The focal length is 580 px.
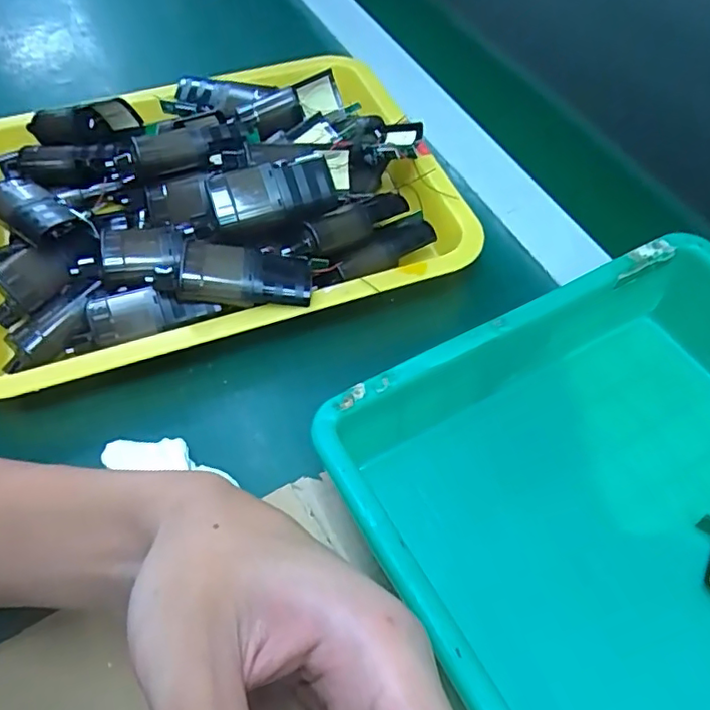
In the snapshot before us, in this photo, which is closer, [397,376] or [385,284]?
[397,376]

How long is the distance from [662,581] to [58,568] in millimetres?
270

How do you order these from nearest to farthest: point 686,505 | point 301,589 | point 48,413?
1. point 301,589
2. point 686,505
3. point 48,413

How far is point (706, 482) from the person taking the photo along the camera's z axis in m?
0.308

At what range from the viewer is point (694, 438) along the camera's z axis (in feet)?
1.063

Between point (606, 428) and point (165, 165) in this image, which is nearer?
point (606, 428)

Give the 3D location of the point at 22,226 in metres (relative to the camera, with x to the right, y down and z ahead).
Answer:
(-0.203, -0.079, 0.350)

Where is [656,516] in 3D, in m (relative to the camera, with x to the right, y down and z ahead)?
(0.155, 0.083, 0.301)

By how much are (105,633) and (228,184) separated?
250mm

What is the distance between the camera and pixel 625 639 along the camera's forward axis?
0.896 ft

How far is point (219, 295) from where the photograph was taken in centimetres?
33.2

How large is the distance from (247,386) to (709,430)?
0.271 m

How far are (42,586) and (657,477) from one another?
0.296 metres

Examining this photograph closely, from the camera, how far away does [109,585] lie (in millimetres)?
202

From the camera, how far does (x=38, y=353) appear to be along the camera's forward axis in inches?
13.09

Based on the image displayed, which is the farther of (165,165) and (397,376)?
(165,165)

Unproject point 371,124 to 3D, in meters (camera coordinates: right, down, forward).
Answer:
(0.012, -0.166, 0.420)

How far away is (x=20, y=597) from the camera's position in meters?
0.227

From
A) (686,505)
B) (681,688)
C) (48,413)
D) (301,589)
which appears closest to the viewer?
(301,589)

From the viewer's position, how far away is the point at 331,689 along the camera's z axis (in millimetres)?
128

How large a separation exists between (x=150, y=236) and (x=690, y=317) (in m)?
0.327

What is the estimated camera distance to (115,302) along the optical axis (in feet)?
1.236

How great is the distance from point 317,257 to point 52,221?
0.162 metres
